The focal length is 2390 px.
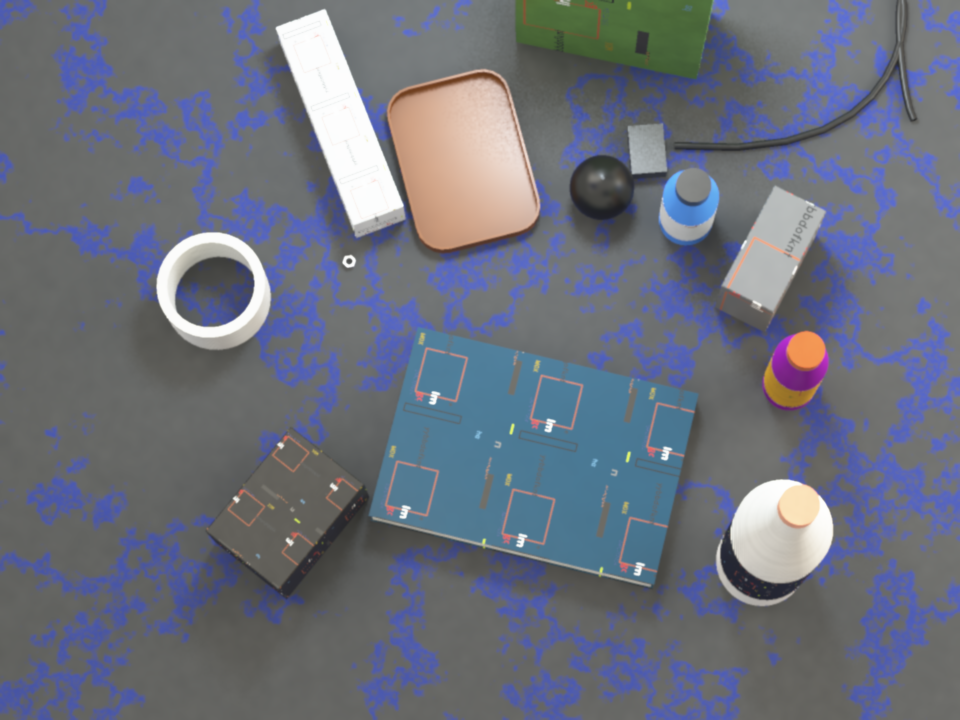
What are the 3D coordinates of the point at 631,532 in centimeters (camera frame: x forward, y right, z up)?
(201.5, 12.8, -14.6)

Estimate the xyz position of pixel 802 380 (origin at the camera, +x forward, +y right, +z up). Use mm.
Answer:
(1961, 265, -17)

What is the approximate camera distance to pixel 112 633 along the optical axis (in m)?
2.032

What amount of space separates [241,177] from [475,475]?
1.132 feet

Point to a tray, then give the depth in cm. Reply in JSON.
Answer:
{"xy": [463, 161], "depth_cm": 211.4}

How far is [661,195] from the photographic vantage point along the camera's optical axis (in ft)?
6.913

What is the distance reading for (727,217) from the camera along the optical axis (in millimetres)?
2101

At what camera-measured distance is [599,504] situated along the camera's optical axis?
6.629ft

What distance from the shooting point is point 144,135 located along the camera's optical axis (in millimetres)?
2129

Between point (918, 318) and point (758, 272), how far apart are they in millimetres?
165

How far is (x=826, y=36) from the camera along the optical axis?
2136mm

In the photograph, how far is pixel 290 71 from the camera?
84.23 inches

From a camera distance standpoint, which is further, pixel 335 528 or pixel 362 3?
pixel 362 3

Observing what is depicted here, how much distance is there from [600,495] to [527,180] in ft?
0.962

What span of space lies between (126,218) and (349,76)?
23.4 centimetres

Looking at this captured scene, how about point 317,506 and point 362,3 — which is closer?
point 317,506

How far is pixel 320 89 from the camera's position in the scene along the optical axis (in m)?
2.091

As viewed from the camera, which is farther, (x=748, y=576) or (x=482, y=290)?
(x=482, y=290)
